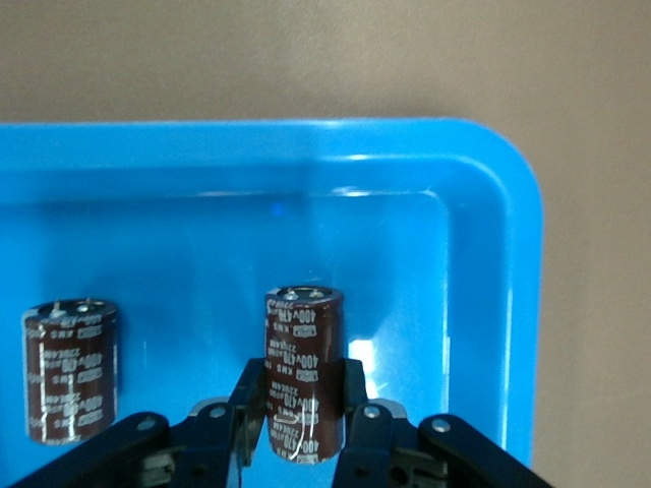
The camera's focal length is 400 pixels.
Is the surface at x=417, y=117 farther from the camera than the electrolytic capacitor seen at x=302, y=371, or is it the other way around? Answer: The surface at x=417, y=117
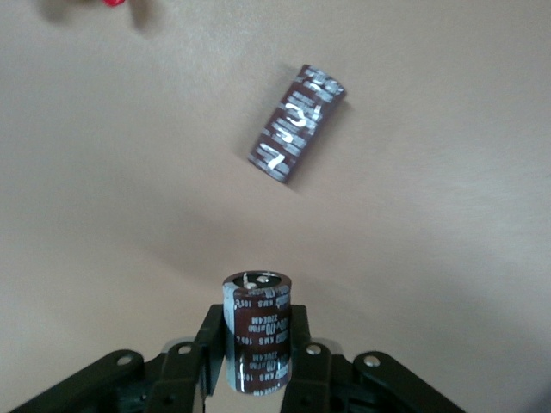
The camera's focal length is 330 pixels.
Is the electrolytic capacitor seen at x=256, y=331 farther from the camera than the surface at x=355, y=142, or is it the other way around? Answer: The surface at x=355, y=142
